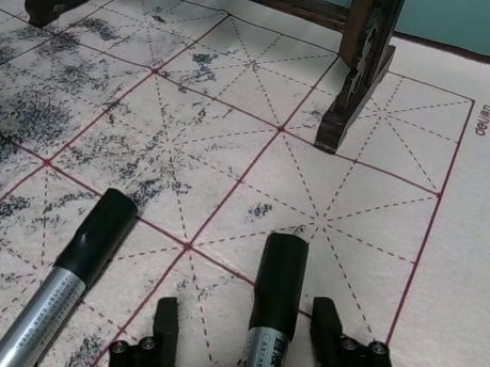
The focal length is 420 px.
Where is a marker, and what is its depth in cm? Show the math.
Location: (84, 257)
Opposite edges: (23, 311), (55, 334)
Size in the image = √((55 − 23)² + (334 − 311)²) = 39 px
True size ≈ 1.6 cm
Depth = focal length × true size ÷ size in the image = 420 × 1.6 ÷ 39 = 17.2 cm
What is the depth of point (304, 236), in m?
0.212
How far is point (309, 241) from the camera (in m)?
0.210
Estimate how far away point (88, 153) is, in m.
0.244
